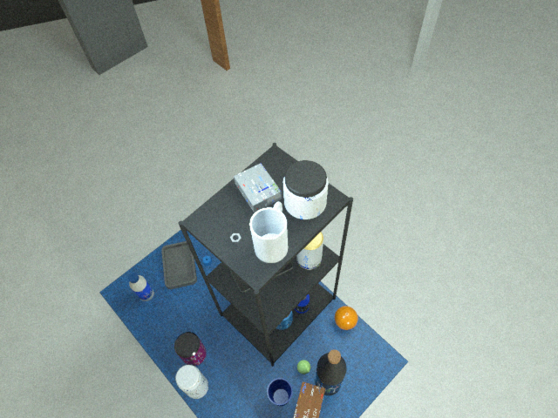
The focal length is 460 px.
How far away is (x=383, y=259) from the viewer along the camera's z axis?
2322 millimetres

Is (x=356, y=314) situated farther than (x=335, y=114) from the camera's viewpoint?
No

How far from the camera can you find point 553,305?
7.095 feet

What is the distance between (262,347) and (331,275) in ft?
3.160

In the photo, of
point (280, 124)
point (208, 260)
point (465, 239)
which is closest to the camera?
point (208, 260)

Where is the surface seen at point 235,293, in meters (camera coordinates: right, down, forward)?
(-0.111, 0.218, 1.171)

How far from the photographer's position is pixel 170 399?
6.596ft

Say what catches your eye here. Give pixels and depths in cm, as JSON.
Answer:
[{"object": "box", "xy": [257, 187], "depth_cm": 95.9}, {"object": "bottle", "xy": [140, 286], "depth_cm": 140.5}, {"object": "jar", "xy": [305, 189], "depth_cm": 87.3}, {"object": "cup", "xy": [279, 392], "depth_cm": 132.1}]

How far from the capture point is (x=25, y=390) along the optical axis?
2055mm

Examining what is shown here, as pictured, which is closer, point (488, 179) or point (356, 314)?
point (356, 314)

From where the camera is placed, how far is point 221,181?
8.603 feet

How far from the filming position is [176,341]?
4.279 ft

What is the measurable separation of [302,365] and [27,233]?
1.879 meters

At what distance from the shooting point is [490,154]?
2646 mm

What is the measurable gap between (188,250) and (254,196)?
70.3cm

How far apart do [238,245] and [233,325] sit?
0.579 m

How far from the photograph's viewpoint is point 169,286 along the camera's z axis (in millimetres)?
1492

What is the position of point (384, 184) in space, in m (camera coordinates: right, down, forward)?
(0.596, -0.140, 2.567)
